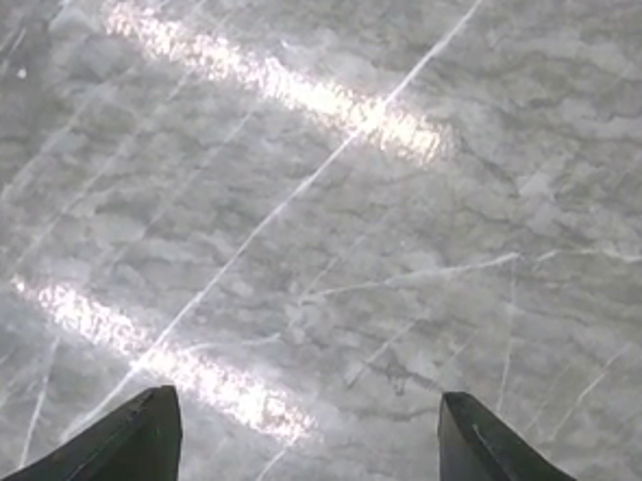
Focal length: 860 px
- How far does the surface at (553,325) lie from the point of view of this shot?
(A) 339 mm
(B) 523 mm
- (A)
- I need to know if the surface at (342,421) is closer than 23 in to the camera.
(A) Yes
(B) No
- (A)
